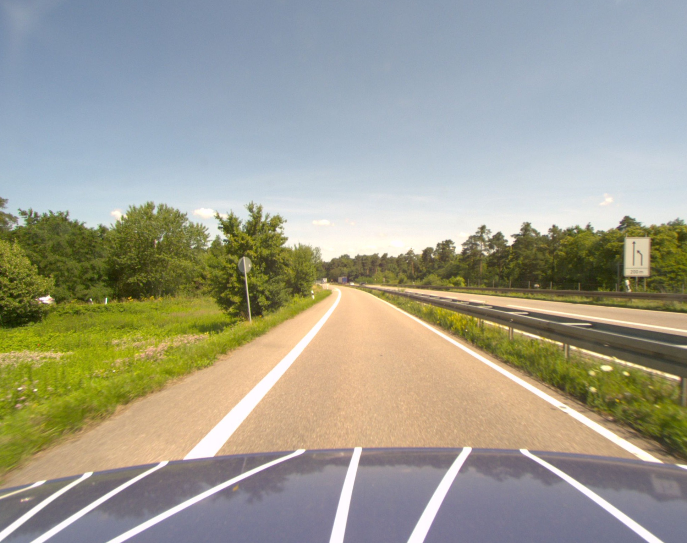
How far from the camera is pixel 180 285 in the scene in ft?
175

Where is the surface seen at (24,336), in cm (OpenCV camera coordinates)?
(-1972, 410, 2084)

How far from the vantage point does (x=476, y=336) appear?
8.25 m

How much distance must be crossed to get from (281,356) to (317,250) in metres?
30.9

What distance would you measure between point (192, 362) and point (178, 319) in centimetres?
2049

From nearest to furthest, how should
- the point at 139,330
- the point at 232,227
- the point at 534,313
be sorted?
1. the point at 534,313
2. the point at 232,227
3. the point at 139,330

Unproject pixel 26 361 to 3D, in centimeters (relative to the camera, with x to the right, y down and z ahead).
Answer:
(-1221, 349, 1295)

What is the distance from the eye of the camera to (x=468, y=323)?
996 cm

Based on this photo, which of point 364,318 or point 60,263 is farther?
point 60,263

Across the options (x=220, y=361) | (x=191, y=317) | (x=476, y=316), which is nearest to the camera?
(x=220, y=361)

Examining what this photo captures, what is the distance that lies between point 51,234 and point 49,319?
2347cm

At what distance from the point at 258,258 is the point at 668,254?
78.1 m

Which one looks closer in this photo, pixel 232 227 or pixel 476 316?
pixel 476 316

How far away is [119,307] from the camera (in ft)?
109

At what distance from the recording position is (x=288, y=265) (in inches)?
770

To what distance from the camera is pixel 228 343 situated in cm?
880

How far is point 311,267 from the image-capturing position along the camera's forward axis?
116ft

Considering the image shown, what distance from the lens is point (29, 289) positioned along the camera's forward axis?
25555 millimetres

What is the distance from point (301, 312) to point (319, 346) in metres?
9.72

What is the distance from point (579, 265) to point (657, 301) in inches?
2851

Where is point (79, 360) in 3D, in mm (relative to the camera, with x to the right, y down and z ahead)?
(-11242, 3814, 14228)

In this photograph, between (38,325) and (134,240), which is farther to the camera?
(134,240)

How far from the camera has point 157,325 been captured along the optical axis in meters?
24.0
